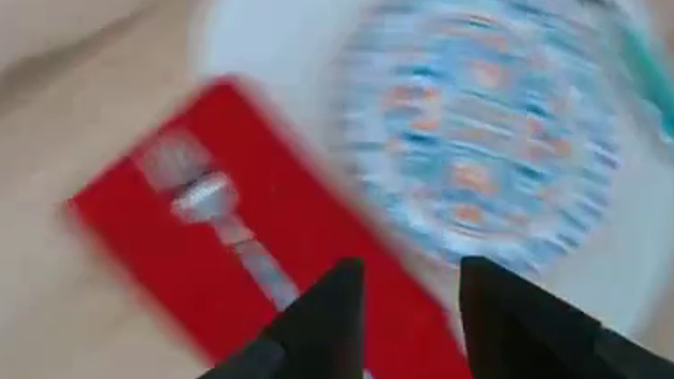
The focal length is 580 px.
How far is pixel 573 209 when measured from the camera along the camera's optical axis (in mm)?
383

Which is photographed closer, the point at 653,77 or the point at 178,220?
the point at 178,220

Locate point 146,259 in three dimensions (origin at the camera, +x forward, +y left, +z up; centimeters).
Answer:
(30.5, 9.9, -3.7)

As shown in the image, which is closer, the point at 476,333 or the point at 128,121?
the point at 476,333

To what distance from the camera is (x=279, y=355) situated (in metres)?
0.07

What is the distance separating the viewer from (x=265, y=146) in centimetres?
32.9

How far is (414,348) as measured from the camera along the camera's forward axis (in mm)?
336

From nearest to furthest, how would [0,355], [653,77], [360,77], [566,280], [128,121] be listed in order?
1. [0,355]
2. [128,121]
3. [360,77]
4. [566,280]
5. [653,77]

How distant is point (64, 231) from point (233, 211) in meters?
0.09

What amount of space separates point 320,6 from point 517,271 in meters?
0.21

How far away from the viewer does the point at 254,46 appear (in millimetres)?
345

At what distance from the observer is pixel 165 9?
1.097 feet

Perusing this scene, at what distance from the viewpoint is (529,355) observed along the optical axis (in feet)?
0.23

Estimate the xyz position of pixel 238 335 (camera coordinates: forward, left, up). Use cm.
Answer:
(31.2, 5.3, -7.9)

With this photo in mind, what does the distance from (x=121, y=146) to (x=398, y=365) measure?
0.20m

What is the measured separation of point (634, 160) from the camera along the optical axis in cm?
41.9

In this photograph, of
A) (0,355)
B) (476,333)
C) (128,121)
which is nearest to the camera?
(476,333)

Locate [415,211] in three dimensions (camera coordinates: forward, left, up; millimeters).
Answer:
(350, -48, -14)

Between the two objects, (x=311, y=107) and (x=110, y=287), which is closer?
(x=110, y=287)

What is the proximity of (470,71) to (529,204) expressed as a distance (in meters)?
0.10

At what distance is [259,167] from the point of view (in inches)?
12.85

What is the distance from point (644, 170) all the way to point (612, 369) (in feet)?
1.35

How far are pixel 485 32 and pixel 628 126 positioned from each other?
13.6 centimetres
